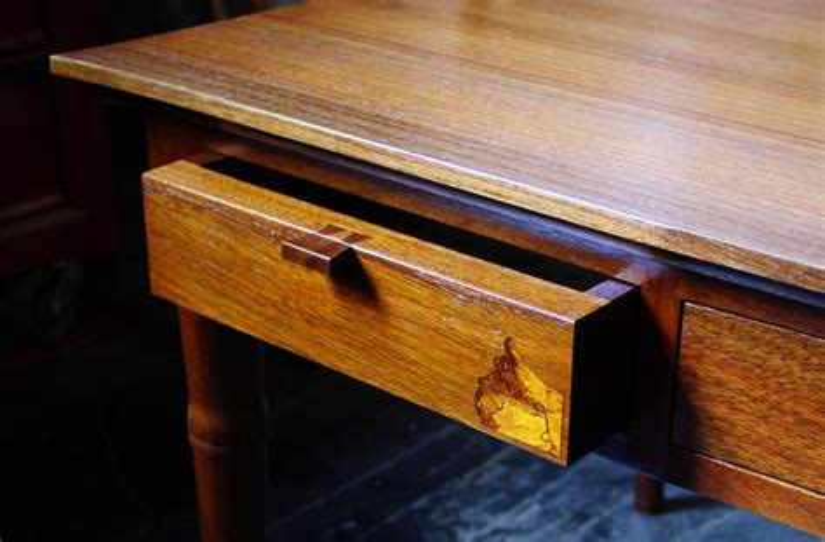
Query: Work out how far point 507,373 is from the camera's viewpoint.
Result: Approximately 1.59 metres.
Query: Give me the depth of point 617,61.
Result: Somewhere near 1.92 metres.
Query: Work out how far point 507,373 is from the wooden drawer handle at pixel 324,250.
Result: Approximately 0.17 metres.
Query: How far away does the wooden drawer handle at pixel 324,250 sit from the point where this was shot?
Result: Somewhere near 1.65 metres.
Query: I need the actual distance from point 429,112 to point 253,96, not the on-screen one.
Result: ~0.15 metres
